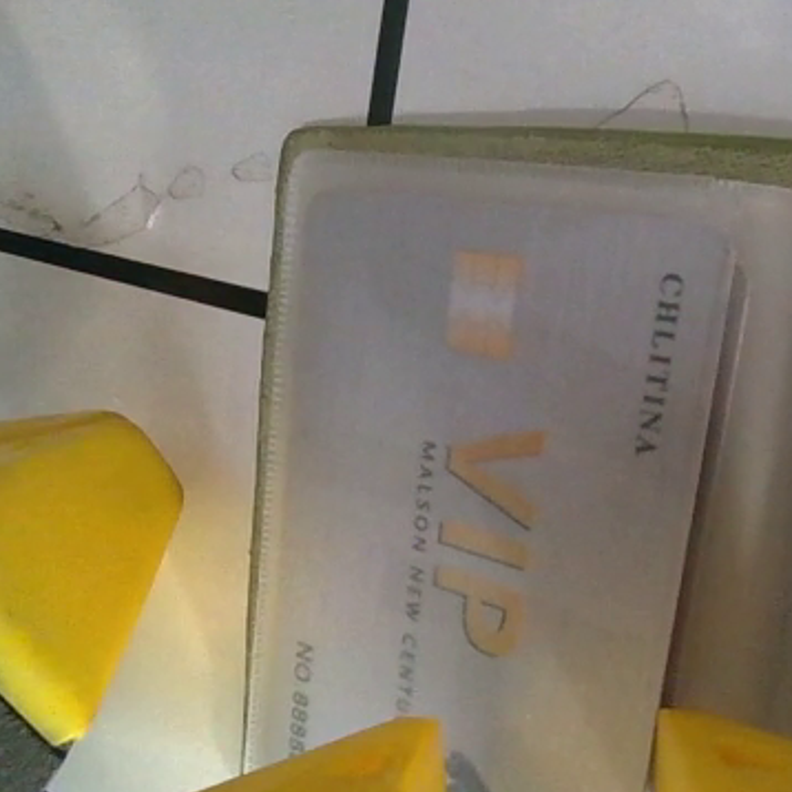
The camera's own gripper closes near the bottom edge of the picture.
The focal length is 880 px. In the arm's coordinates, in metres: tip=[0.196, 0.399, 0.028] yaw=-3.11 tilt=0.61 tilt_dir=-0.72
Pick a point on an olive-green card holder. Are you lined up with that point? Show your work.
Olive-green card holder: pixel (549, 151)
Spot straight below the gripper: (562, 748)
Gap right in the image ≈ -0.001 m
Gap up in the image ≈ 0.066 m
Image right, in the arm's axes = (cos(yaw), sin(yaw)) = (cos(-3.11), sin(-3.11)) = (-1.000, -0.032)
Image up, in the arm's axes = (-sin(yaw), cos(yaw)) = (0.032, -1.000)
Move = gap right * image right + gap up * image up = -0.001 * (-1.000, -0.032) + 0.066 * (0.032, -1.000) = (0.003, -0.066) m
Target = tip + move = (0.196, 0.399) + (0.003, -0.066) = (0.199, 0.333) m
Length of the move = sqrt(0.003^2 + (-0.066)^2) = 0.066 m
Lined up (within 0.02 m)? 0.066 >= 0.02, so no
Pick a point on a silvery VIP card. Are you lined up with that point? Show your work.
Silvery VIP card: pixel (527, 520)
Spot straight below the gripper: (562, 748)
Gap right in the image ≈ -0.003 m
Gap up in the image ≈ 0.026 m
Image right, in the arm's axes = (cos(yaw), sin(yaw)) = (cos(-3.11), sin(-3.11)) = (-1.000, -0.032)
Image up, in the arm's axes = (-sin(yaw), cos(yaw)) = (0.032, -1.000)
Move = gap right * image right + gap up * image up = -0.003 * (-1.000, -0.032) + 0.026 * (0.032, -1.000) = (0.004, -0.026) m
Target = tip + move = (0.196, 0.399) + (0.004, -0.026) = (0.200, 0.373) m
Length of the move = sqrt(0.004^2 + (-0.026)^2) = 0.026 m
Lined up (within 0.02 m)? 0.026 >= 0.02, so no
